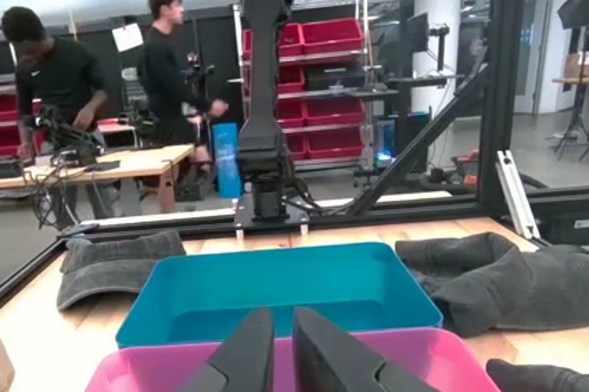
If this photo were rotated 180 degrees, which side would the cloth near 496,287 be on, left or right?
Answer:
left
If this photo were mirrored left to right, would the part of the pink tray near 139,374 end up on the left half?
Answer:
no
